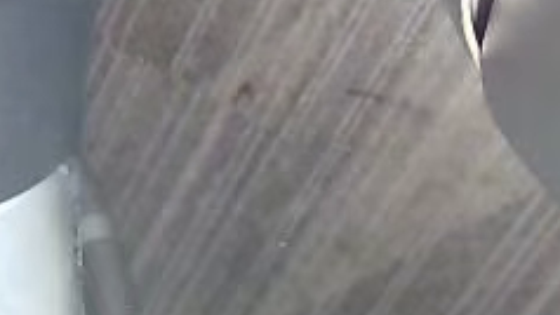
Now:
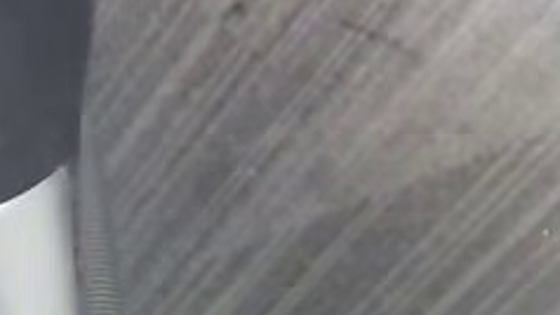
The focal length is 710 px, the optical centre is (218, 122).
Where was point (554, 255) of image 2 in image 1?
out of view
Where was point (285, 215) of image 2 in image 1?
[322, 284]
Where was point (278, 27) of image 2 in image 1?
[287, 104]
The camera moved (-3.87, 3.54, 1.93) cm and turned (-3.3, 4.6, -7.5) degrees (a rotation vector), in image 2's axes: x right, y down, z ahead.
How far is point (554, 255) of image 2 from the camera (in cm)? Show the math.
Same point in image 1: out of view, so can't triangulate
Estimated depth ≈ 65.3 cm
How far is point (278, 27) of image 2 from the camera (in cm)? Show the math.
Same point in image 1: (287, 104)
Lens distortion: small
With the camera's turn undone = (287, 104) rotated by (3.3, -4.6, 7.5) degrees = (234, 69)
Parallax in x = 234 − 278 = -44 px
Pixels from centre = 234 − 218 = 16 px
Depth = (focal length × move right − pixels from centre × move ahead) ÷ parallax = (710 × (-3.87) − 16 × 1.93) ÷ (-44) = (-2747.7 − 30.88) ÷ (-44) = -2778.58 ÷ (-44) = 63.1 cm
